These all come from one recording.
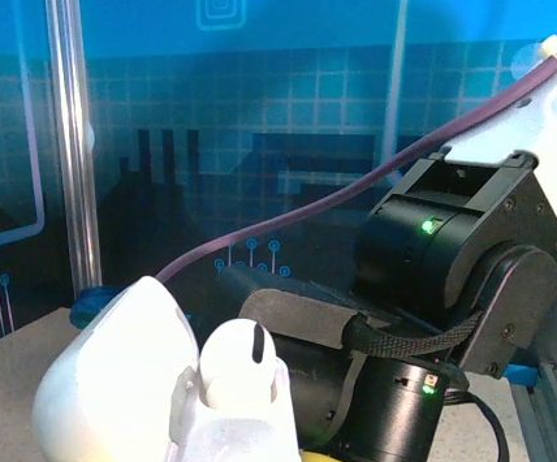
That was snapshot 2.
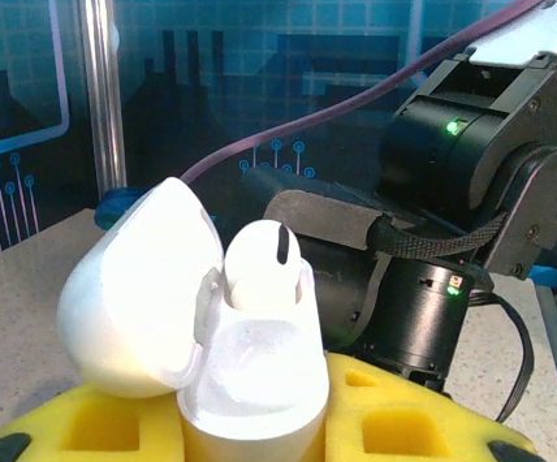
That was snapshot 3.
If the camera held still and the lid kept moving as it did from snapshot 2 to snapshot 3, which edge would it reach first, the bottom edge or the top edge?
the top edge
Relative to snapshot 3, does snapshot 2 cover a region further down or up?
up
